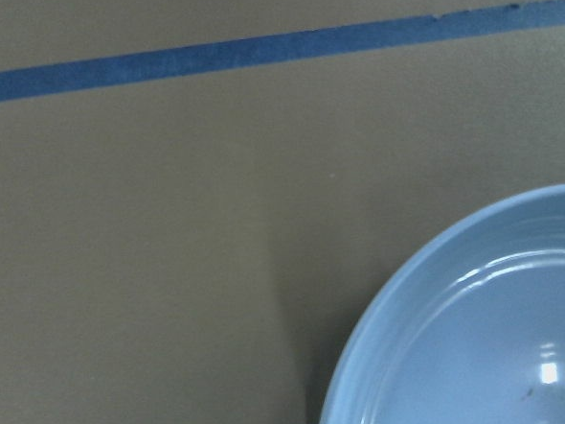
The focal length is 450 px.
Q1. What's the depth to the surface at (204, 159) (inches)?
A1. 6.2in

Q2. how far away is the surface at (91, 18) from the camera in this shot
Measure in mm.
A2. 155mm

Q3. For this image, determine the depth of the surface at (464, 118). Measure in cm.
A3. 16.6cm

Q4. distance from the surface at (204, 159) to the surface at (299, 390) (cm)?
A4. 9.1cm

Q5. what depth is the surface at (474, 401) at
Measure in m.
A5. 0.158m

